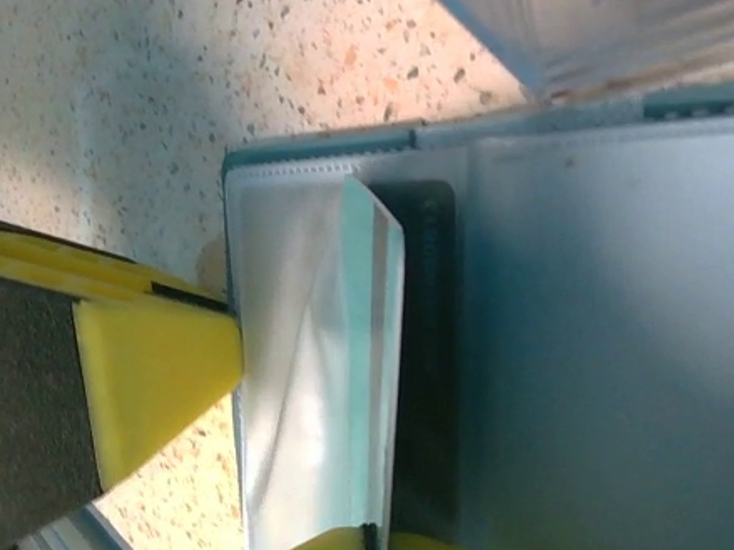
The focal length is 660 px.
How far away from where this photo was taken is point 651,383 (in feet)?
0.268

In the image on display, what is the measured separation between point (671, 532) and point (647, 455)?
1.0 centimetres

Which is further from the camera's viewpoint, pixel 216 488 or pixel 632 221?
pixel 216 488

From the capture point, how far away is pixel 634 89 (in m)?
0.084

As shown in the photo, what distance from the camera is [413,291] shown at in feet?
0.354

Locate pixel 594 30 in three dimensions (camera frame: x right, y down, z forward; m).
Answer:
(0.030, -0.032, 0.089)

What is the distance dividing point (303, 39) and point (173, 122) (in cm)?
5.6

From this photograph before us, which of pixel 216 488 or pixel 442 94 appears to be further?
pixel 216 488

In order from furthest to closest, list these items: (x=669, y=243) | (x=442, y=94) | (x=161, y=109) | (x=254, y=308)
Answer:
(x=161, y=109) → (x=254, y=308) → (x=442, y=94) → (x=669, y=243)

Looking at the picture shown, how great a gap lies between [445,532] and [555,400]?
0.033 metres

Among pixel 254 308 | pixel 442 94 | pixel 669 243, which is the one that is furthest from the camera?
pixel 254 308

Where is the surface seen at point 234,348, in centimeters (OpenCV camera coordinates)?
(-2.9, 1.6, 14.3)

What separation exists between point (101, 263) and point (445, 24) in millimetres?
96

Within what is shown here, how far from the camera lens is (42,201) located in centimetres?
25.2

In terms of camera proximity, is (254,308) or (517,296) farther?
(254,308)

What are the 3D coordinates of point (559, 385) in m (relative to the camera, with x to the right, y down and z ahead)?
(0.027, 0.016, 0.091)

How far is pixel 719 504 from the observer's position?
0.077 meters

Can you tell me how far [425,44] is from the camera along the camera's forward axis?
111 millimetres

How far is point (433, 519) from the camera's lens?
0.108 meters

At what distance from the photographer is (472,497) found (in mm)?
104

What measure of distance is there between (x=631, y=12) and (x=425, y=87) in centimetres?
3.5

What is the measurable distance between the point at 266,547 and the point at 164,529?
0.069 m

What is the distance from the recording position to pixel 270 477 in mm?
147
